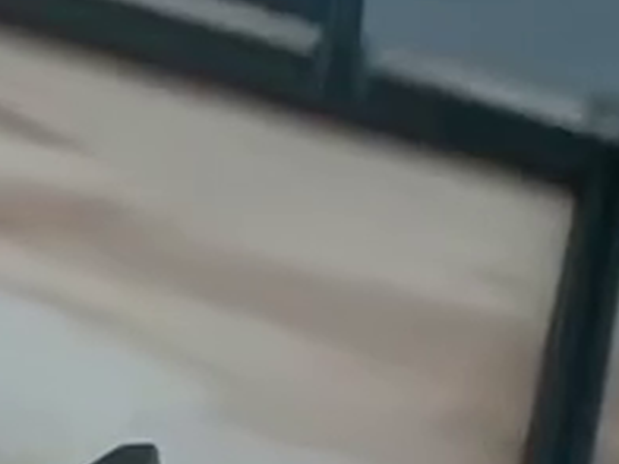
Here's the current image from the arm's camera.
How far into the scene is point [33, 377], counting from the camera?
364 mm

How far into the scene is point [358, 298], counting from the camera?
391 mm

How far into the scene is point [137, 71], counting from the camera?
436 mm

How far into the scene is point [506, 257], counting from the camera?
406 mm

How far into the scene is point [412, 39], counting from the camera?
1583 mm

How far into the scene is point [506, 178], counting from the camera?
424 mm

